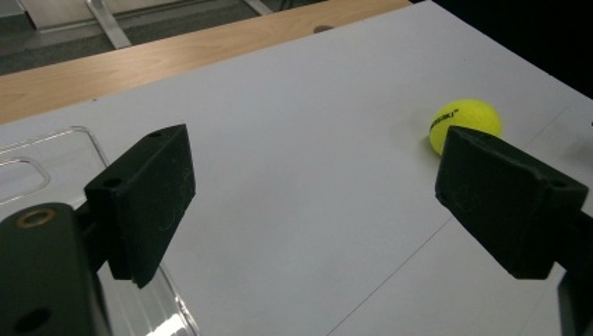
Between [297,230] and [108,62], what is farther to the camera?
[108,62]

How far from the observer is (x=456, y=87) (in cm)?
42.4

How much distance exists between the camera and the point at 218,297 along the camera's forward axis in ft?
0.691

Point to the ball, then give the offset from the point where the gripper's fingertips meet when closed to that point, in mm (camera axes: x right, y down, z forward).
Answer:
(466,118), offset (158, -43, 181)

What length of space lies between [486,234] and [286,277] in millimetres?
171

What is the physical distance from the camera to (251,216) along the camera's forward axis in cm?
25.2

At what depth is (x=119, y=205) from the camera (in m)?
0.065

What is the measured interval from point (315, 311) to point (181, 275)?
99 mm

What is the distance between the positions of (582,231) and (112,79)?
418 mm

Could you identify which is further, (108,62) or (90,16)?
(90,16)

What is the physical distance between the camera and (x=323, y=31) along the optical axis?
0.450 m

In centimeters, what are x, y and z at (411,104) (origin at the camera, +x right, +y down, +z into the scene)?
(14.5, -8.1, 38.2)

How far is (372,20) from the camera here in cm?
49.9

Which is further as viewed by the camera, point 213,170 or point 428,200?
point 428,200

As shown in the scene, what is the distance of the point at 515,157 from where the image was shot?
2.89 inches

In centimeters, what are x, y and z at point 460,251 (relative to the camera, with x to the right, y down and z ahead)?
(14.6, 7.4, 26.8)

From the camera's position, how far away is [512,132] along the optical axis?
0.386 meters

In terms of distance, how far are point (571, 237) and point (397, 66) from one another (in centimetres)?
40.6
